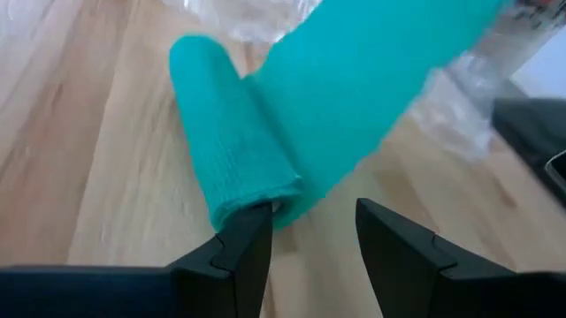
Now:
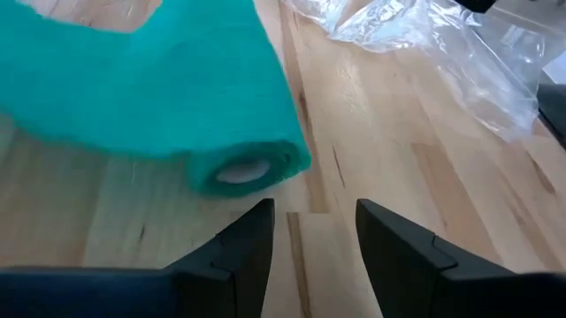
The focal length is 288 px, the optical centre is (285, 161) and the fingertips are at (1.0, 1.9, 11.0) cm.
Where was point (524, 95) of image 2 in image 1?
[480, 117]
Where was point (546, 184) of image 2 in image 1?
[505, 198]
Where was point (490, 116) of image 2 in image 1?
[450, 139]
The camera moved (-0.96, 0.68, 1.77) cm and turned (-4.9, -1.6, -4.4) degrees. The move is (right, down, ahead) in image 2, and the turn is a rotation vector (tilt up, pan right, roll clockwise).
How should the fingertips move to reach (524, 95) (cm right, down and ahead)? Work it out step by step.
Match in image 1: (480, 117)
Lens distortion: small
Corrected for the turn = (480, 117) rotated by (4.9, 1.6, 4.4) degrees = (499, 106)
Disparity in x = 499 − 524 = -25 px
Pixels from centre = 499 − 285 = 214 px
Depth = (focal length × move right − pixels from centre × move ahead) ÷ disparity = (288 × (-0.96) − 214 × 1.77) ÷ (-25) = (-276.48 − 378.78) ÷ (-25) = -655.26 ÷ (-25) = 26.2 cm
Right of the camera ≈ 22.2 cm
Down from the camera ≈ -6.1 cm
From the fingertips = (right, down, depth) − fingertips = (22.2, -6.1, 26.2) − (1.0, 1.9, 11.0) = (21.2, -8.0, 15.2) cm
Is that point where the fingertips would close? no
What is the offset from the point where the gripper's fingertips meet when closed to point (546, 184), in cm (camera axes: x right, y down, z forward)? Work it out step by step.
Match in image 1: (505, 198)
Lens distortion: small
Corrected for the turn = (505, 198) rotated by (4.9, 1.6, 4.4) degrees = (513, 191)
Disparity in x = 513 − 546 = -33 px
Pixels from centre = 513 − 285 = 228 px
Depth = (focal length × move right − pixels from centre × move ahead) ÷ disparity = (288 × (-0.96) − 228 × 1.77) ÷ (-33) = (-276.48 − 403.56) ÷ (-33) = -680.04 ÷ (-33) = 20.6 cm
Right of the camera ≈ 19.0 cm
Down from the camera ≈ 1.7 cm
From the fingertips = (right, down, depth) − fingertips = (19.0, 1.7, 20.6) − (1.0, 1.9, 11.0) = (18.0, -0.2, 9.6) cm
Is that point where the fingertips would close? no
